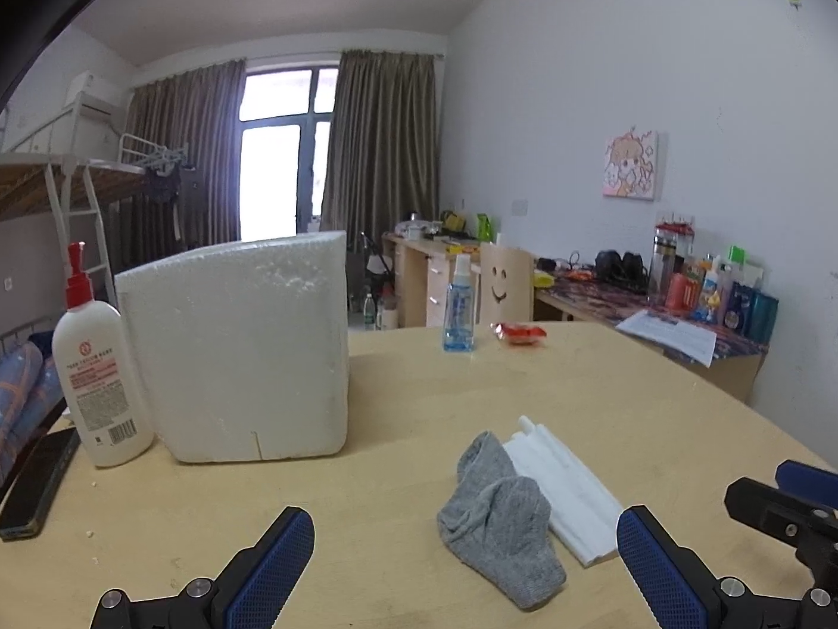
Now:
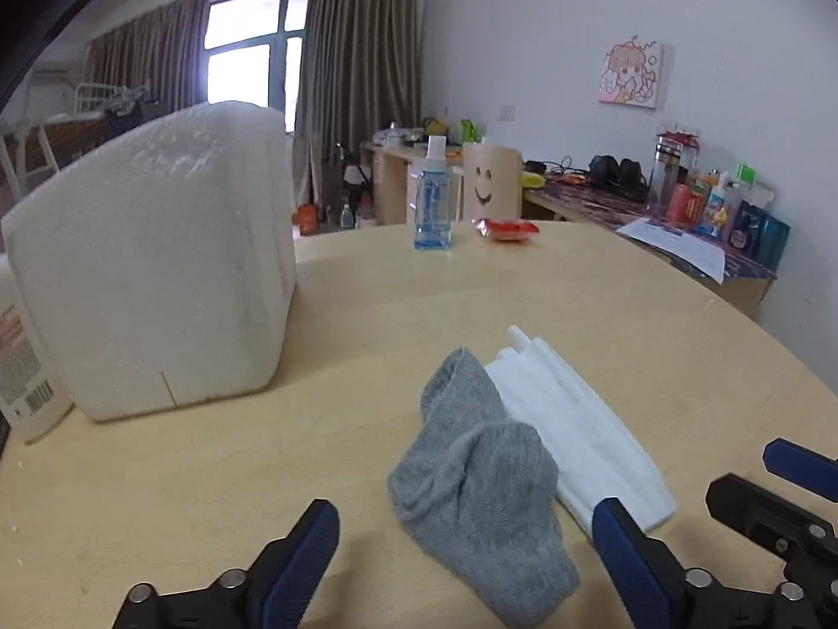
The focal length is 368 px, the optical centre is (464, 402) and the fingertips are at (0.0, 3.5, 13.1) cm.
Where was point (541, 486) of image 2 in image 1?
[539, 515]
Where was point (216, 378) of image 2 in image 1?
[300, 443]
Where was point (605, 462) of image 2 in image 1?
[586, 506]
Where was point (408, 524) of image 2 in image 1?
[451, 543]
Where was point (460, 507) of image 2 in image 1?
[486, 531]
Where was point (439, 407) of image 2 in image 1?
[471, 471]
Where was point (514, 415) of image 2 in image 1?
[522, 474]
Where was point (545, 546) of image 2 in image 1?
[543, 554]
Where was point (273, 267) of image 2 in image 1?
[344, 364]
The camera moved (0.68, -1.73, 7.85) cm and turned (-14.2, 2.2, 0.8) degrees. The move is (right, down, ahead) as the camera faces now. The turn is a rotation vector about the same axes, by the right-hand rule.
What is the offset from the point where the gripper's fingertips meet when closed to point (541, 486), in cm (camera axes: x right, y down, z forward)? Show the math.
Same point in image 1: (539, 515)
Lens distortion: too large to triangulate
Estimated depth ≈ 13.0 cm
Right of the camera ≈ 2.8 cm
Down from the camera ≈ 3.1 cm
From the fingertips = (right, down, depth) - fingertips = (2.8, 3.1, 13.0) - (0.0, 3.5, 13.1) = (2.8, -0.4, -0.1) cm
Between the fingers? maybe
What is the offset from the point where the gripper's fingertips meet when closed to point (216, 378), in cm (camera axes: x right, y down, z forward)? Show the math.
Same point in image 1: (300, 443)
Lens distortion: too large to triangulate
Estimated depth ≈ 17.4 cm
Right of the camera ≈ -14.1 cm
Down from the camera ≈ -1.3 cm
From the fingertips = (right, down, depth) - fingertips = (-14.1, -1.3, 17.4) - (0.0, 3.5, 13.1) = (-14.1, -4.8, 4.3) cm
Between the fingers? no
